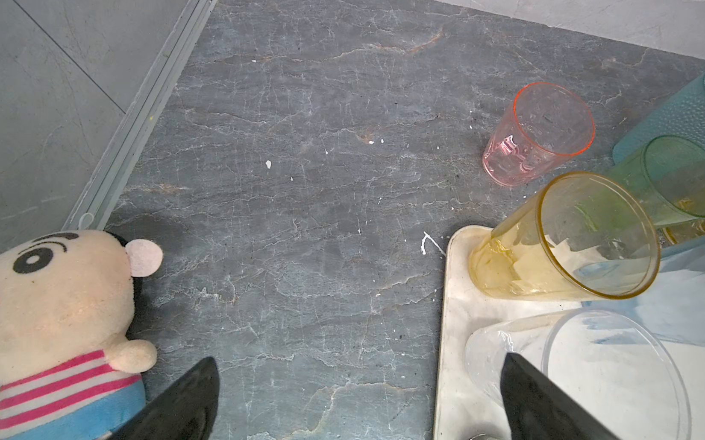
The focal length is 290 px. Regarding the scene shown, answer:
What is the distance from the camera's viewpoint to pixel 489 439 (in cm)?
25.5

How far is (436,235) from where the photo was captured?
0.328 metres

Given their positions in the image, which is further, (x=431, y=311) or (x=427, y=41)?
(x=427, y=41)

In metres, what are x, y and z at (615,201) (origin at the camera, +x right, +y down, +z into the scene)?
(0.191, -0.012, 0.202)

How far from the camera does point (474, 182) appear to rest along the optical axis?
35.2 centimetres

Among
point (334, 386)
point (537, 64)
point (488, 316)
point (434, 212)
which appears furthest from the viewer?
point (537, 64)

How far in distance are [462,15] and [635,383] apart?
0.480 m

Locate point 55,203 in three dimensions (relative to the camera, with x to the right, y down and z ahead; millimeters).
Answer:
(-347, -18, 346)

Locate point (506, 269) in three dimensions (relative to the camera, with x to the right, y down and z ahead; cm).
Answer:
(12.8, 3.8, 23.4)

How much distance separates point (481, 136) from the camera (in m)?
0.374

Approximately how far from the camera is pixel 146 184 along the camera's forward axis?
33.3cm

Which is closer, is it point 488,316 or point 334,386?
point 334,386

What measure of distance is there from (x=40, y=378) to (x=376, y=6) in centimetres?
53.8

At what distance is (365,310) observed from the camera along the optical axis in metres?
0.299

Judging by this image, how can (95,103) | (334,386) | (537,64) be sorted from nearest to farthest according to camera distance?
(334,386) < (95,103) < (537,64)

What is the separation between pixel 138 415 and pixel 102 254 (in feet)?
0.738

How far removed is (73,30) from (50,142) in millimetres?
120

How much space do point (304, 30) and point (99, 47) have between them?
25.4 cm

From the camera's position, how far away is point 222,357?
0.281 m

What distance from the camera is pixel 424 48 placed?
0.416 metres

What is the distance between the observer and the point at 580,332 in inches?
6.57

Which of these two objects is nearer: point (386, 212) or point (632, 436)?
point (632, 436)

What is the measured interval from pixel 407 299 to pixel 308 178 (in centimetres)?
17.2
